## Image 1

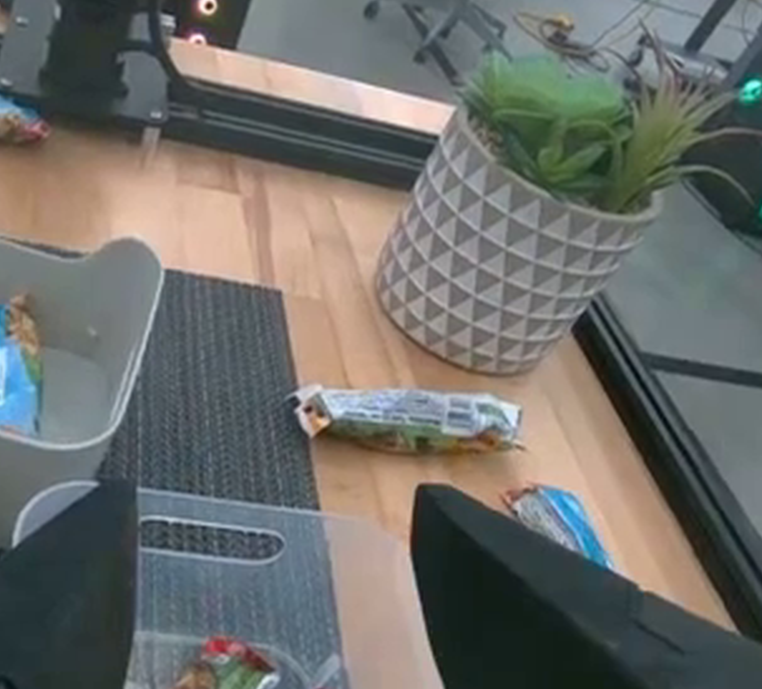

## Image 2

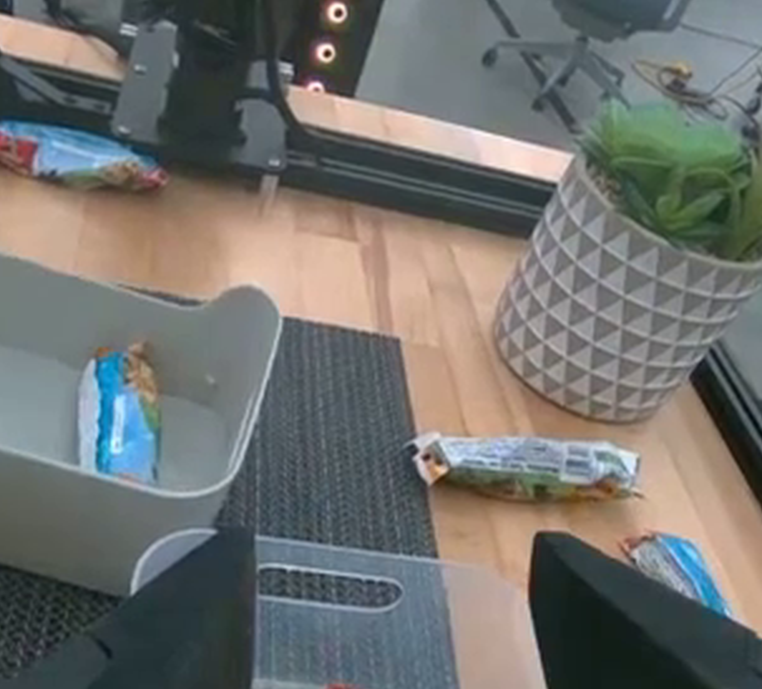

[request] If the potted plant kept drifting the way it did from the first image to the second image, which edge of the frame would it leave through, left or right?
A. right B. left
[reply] A
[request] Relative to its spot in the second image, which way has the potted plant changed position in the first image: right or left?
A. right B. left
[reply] B
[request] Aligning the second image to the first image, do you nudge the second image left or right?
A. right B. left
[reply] B
